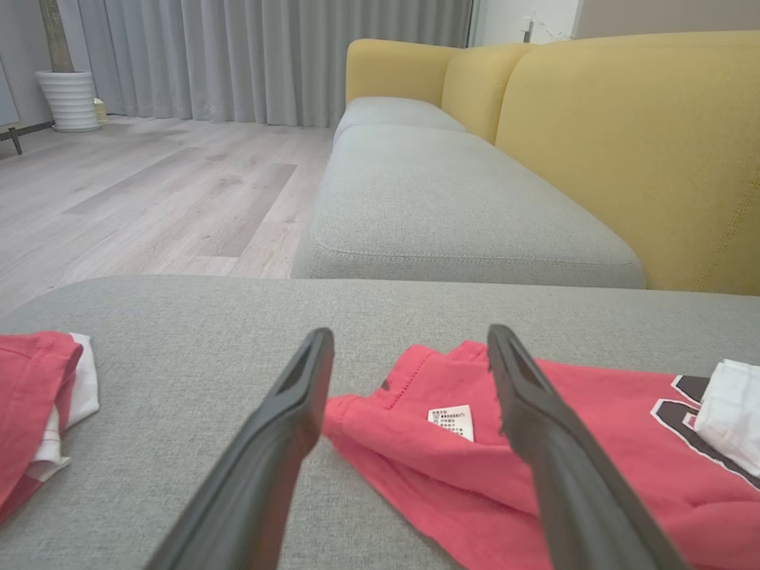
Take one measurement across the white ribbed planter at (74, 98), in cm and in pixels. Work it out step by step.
Actual span ≈ 28.7 cm
Endpoints: (48, 103), (94, 96)
Apparent span = √((94 − 48)² + (103 − 96)²) = 47 px
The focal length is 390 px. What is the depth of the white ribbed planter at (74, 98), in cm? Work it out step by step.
Distance = focal length × actual span ÷ apparent span = 390 × 28.7 ÷ 47 = 238.1 cm
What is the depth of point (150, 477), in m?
0.196
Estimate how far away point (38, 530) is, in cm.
17.0
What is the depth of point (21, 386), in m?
0.196
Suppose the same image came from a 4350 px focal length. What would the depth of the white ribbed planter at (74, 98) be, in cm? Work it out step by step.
Distance = focal length × actual span ÷ apparent span = 4350 × 28.7 ÷ 47 = 2656.3 cm
